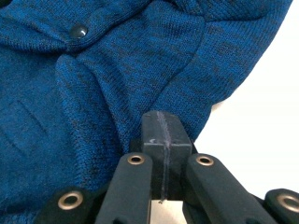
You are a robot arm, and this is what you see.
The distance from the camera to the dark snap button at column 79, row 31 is 11.8 cm.
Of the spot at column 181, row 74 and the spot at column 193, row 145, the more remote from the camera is the spot at column 181, row 74.
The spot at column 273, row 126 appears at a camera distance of 13.3 cm.
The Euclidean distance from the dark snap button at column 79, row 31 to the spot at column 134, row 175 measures 9.6 cm.
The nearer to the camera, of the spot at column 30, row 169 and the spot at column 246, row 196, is the spot at column 246, row 196.
